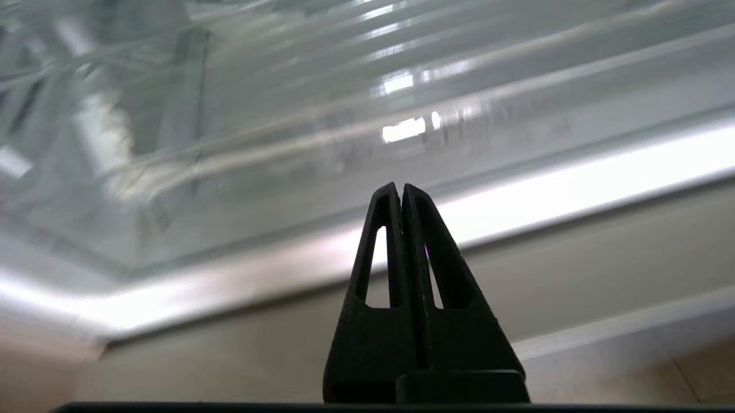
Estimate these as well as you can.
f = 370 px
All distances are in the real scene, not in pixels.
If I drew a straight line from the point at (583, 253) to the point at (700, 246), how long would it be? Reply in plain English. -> It's about 69 millimeters.
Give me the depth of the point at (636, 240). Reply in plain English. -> Looks like 224 millimeters.
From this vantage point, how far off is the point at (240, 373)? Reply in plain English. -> Depth: 229 millimeters.
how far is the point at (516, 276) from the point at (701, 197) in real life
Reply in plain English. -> 131 millimeters or so.
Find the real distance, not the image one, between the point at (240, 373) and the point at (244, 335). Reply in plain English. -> Best guess: 23 millimeters.
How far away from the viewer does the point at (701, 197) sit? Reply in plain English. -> It's roughly 233 millimeters from the lens.
